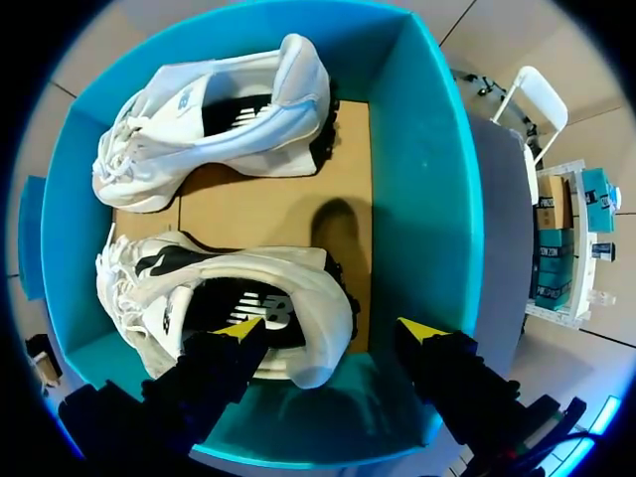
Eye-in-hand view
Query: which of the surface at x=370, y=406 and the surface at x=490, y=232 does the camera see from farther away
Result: The surface at x=490, y=232.
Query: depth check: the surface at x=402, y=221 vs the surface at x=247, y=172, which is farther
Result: The surface at x=247, y=172.
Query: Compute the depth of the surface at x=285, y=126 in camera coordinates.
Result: 0.112 m.
